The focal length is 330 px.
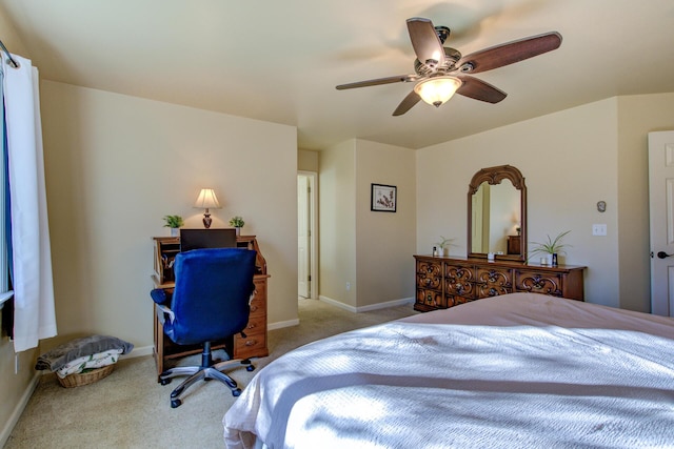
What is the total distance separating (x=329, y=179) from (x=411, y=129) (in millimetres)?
1454

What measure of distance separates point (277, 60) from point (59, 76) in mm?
1770

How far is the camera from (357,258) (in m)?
4.42

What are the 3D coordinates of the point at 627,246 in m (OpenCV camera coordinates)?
(2.64, 0.20, 3.03)

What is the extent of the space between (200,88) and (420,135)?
2618mm

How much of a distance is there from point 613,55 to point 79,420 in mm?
4153

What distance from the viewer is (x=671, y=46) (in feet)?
7.16

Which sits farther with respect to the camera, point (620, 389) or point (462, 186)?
point (462, 186)

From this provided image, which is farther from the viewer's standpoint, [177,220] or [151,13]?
[177,220]

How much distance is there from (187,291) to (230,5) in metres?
1.68

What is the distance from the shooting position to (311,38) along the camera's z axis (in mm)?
2061

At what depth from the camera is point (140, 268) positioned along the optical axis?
9.93ft

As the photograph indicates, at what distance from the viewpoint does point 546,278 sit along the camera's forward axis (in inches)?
125

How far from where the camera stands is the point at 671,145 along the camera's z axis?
2.83 metres

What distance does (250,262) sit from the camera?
234cm

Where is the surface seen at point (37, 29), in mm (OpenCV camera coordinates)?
(-1791, -1165, 1995)

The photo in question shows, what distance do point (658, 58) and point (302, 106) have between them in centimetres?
271

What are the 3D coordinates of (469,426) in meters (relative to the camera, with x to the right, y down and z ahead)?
(0.29, 0.44, 0.72)

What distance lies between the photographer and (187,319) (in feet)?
7.14

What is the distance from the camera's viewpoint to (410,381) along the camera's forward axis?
951 mm

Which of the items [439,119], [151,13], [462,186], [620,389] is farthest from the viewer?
[462,186]

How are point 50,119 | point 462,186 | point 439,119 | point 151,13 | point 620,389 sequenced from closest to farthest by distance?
point 620,389 → point 151,13 → point 50,119 → point 439,119 → point 462,186

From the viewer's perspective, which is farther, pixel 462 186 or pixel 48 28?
pixel 462 186
